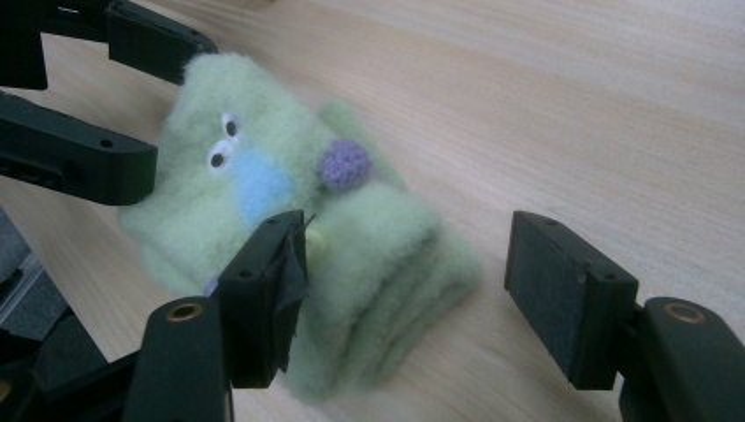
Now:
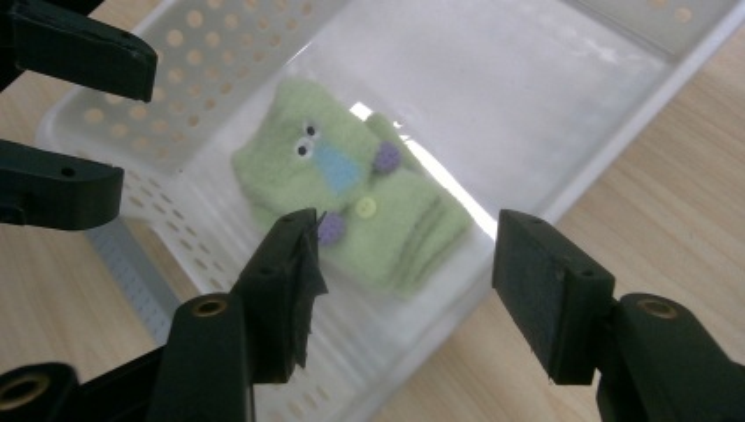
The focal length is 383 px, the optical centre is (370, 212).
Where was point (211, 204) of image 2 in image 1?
out of view
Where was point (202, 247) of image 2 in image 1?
out of view
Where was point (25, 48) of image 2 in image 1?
moved
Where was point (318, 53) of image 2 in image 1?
out of view
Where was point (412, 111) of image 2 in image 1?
out of view
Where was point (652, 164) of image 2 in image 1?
out of view
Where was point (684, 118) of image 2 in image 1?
out of view
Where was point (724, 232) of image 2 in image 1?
out of view
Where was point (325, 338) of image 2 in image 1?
out of view
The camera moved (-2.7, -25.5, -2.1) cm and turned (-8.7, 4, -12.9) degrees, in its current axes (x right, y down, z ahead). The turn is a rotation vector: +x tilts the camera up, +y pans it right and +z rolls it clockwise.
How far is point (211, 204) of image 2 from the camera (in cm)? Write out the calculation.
Match in image 1: out of view, so can't triangulate
Estimated depth ≈ 25.0 cm
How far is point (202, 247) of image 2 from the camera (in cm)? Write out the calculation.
Match in image 1: out of view, so can't triangulate
Estimated depth ≈ 23.1 cm
